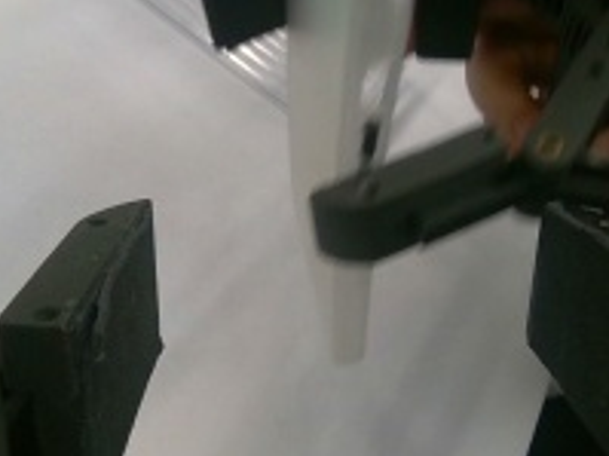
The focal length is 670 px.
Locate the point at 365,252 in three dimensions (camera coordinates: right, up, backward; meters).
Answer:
(0.013, -0.005, -0.140)

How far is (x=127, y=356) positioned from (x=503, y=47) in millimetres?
165

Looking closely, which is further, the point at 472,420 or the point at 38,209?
the point at 472,420

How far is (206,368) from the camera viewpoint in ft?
0.850

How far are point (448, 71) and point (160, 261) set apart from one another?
0.824 ft

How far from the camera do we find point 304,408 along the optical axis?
0.880 ft

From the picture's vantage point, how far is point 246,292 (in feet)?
0.936

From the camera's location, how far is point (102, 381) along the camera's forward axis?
0.258 feet

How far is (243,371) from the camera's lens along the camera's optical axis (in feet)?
0.869

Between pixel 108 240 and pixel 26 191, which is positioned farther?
pixel 26 191

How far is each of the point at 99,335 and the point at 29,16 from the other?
0.284m

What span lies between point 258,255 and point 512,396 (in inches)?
5.48

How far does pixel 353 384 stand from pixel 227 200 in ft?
0.328

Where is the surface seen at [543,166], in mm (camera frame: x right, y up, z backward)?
(48, 12, -136)

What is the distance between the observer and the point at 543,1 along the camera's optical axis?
0.181 metres

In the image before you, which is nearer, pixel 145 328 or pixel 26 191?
pixel 145 328

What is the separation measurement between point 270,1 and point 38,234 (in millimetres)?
137

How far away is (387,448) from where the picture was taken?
275mm

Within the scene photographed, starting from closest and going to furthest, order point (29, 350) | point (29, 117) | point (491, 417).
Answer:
point (29, 350) < point (29, 117) < point (491, 417)

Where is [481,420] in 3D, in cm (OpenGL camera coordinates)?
(8.0, -8.8, -30.4)

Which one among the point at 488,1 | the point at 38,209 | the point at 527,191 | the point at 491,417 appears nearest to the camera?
the point at 527,191

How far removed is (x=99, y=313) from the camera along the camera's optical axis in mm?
78

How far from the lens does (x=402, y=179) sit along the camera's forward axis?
13.3cm
